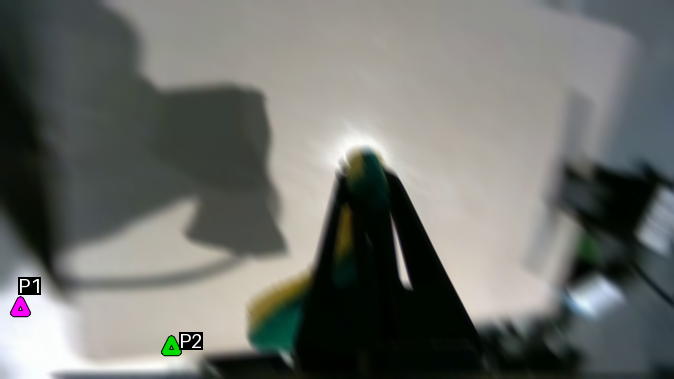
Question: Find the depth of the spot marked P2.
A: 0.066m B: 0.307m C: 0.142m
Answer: B: 0.307m

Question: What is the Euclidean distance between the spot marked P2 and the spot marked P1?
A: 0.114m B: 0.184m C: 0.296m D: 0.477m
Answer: A: 0.114m

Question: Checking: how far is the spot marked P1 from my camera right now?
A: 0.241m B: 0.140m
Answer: A: 0.241m

